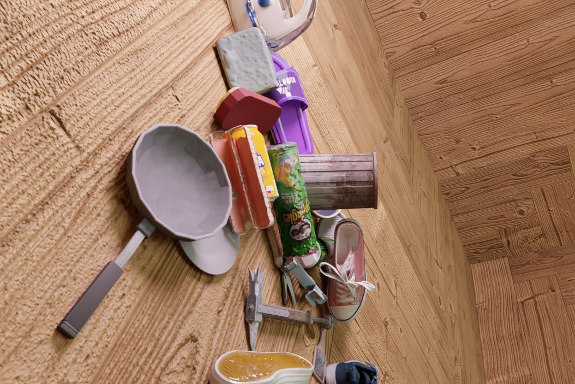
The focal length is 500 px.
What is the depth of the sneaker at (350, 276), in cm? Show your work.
Edge pixels: (337, 224), (357, 316)
Actual size across the view ≈ 19.9 cm
Size in pixels = √((357 - 337)² + (316 - 224)²) = 94 px
Distance from the camera = focal length × actual size / size in pixels = 500 × 19.9 / 94 = 105.9 cm
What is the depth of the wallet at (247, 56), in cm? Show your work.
Edge pixels: (240, 30), (261, 94)
Actual size across the view ≈ 13.5 cm
Size in pixels = √((261 - 240)² + (94 - 30)²) = 67 px
Distance from the camera = focal length × actual size / size in pixels = 500 × 13.5 / 67 = 100.7 cm
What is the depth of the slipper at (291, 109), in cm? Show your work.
Edge pixels: (279, 55), (300, 153)
Actual size across the view ≈ 22.0 cm
Size in pixels = √((300 - 279)² + (153 - 55)²) = 100 px
Distance from the camera = focal length × actual size / size in pixels = 500 × 22.0 / 100 = 110.0 cm
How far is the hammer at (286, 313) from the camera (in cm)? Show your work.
Edge pixels: (244, 316), (332, 317)
Actual size across the view ≈ 17.1 cm
Size in pixels = √((332 - 244)² + (317 - 316)²) = 88 px
Distance from the camera = focal length × actual size / size in pixels = 500 × 17.1 / 88 = 97.2 cm
